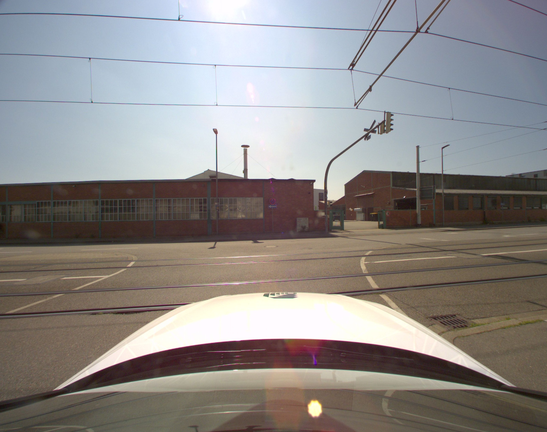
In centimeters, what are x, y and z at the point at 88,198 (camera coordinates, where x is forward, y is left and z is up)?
(1907, 1763, 153)

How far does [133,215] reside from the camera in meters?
19.2

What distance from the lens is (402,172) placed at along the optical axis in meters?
30.5

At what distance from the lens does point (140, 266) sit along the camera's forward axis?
6749 mm

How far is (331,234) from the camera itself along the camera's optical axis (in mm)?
18084

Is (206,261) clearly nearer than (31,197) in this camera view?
Yes

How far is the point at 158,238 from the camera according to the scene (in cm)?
1884

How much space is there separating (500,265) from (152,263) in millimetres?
10692

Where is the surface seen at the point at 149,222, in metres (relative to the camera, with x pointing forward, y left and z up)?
(18.95, 11.80, -0.69)

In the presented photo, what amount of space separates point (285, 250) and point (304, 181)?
11889mm

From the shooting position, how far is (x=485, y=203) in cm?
2593

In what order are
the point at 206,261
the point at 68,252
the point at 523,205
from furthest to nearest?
the point at 523,205, the point at 68,252, the point at 206,261

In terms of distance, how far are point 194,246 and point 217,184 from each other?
802 cm

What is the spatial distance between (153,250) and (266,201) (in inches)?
434

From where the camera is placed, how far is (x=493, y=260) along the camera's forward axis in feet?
20.7

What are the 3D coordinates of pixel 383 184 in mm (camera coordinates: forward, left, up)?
(31777, -16542, 4598)

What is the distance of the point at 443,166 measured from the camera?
78.3 ft

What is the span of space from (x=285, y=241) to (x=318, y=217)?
771cm

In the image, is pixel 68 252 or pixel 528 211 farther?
pixel 528 211

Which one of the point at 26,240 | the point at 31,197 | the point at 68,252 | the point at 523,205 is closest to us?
the point at 68,252

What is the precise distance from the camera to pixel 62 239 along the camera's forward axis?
61.2 ft

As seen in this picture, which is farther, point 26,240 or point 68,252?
point 26,240

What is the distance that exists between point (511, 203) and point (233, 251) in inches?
1486
